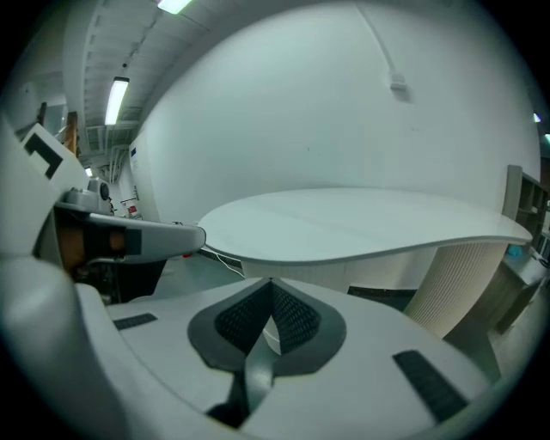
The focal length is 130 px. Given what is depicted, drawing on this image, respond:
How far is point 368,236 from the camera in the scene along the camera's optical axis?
0.165 meters

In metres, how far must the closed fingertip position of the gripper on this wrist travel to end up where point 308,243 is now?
0.087

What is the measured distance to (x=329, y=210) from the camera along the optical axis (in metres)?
0.299

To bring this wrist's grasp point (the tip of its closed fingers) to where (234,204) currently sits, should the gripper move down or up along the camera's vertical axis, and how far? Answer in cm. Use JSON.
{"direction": "up", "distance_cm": 10.1}

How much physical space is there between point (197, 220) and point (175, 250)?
1389 mm

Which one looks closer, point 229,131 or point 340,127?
point 340,127

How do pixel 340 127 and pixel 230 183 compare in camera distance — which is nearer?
pixel 340 127

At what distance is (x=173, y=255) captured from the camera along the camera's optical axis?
98 millimetres

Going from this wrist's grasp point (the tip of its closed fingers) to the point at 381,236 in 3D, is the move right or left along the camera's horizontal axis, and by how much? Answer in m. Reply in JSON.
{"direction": "right", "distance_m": 0.165}

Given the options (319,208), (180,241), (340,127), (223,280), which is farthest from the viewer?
(223,280)

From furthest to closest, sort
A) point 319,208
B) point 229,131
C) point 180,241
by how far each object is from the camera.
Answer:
point 229,131, point 319,208, point 180,241

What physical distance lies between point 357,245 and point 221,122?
1090 mm

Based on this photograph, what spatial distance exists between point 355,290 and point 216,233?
98.0 cm

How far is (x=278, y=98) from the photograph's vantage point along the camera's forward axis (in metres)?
0.594

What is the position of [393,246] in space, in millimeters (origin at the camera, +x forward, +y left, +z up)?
(134, -156, -39)

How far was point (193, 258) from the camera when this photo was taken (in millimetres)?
1444

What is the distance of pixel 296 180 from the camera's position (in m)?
0.722

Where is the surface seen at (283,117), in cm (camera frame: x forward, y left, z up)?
(62.5, -4.6, 55.9)

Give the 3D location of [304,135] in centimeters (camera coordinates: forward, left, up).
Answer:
(61.9, -15.8, 43.5)

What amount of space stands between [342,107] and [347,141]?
17.9 cm

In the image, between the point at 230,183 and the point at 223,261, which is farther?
the point at 223,261

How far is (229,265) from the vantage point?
124.9 centimetres

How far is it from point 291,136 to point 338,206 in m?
0.537

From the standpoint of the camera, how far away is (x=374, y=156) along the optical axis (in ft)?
1.677

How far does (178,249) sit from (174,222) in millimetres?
1959

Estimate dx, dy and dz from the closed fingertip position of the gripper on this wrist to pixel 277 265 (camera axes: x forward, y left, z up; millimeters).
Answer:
(45, -10, -6)

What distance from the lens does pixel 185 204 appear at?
4.253 feet
